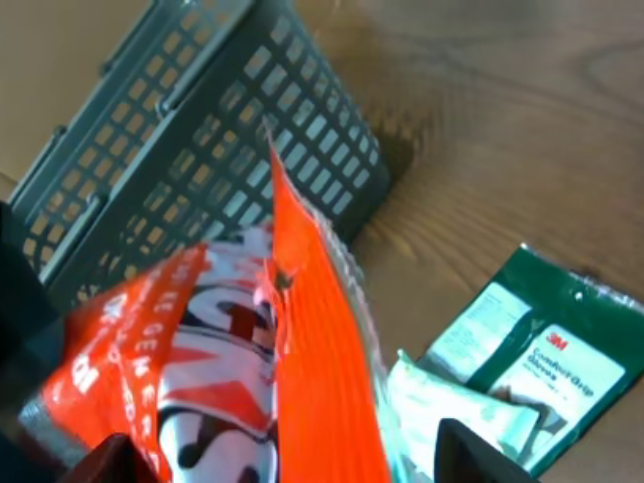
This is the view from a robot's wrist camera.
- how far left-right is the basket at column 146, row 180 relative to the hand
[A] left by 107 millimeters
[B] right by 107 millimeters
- [A] left by 107 millimeters
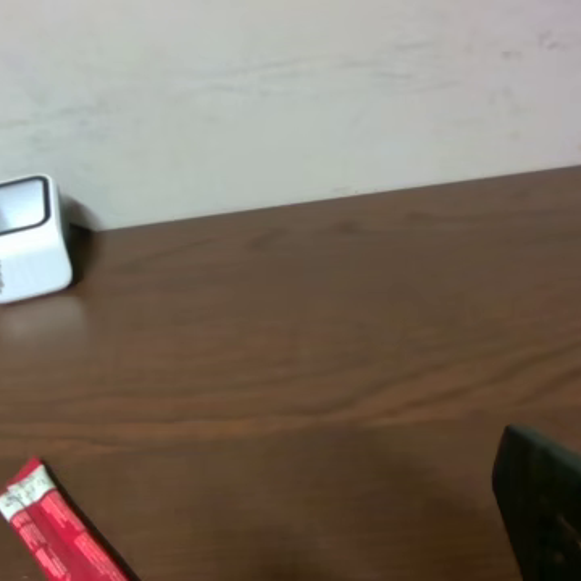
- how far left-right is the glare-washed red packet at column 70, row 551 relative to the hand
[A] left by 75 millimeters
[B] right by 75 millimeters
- [A] left by 75 millimeters
